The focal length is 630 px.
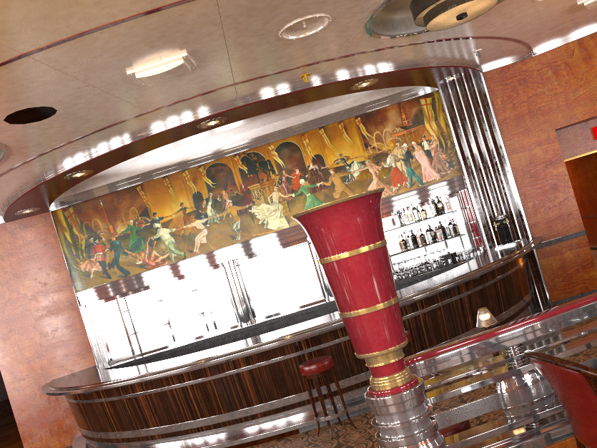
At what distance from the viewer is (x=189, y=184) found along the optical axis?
9.84 m

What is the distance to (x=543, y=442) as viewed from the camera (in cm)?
282

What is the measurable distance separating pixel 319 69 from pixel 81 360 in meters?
6.00

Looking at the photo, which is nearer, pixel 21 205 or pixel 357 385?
pixel 357 385

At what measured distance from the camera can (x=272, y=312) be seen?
994 centimetres

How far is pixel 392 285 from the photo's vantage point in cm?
247

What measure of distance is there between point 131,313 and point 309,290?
113 inches

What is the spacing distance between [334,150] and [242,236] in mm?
1923

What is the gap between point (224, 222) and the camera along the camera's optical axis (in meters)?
9.80

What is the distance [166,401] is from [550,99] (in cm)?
677

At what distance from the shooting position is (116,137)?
22.7 feet

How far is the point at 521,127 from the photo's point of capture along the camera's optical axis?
9.33 meters

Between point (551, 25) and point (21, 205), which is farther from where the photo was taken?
point (21, 205)

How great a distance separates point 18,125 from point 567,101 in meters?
7.33

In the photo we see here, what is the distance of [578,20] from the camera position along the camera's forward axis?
26.6 ft

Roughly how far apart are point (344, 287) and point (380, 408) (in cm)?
49

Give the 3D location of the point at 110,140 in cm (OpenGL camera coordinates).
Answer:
(-206, 91, -697)

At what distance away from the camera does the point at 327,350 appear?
680 centimetres

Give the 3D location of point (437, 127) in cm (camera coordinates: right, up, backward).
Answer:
(211, 146, -968)

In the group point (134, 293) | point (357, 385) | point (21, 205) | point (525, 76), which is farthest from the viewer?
point (134, 293)

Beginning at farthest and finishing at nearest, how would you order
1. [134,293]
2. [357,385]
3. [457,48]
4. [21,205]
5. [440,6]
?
[134,293] > [21,205] > [457,48] > [357,385] > [440,6]

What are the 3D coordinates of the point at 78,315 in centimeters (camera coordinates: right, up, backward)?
(-343, -143, -980)

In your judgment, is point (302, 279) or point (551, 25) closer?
point (551, 25)
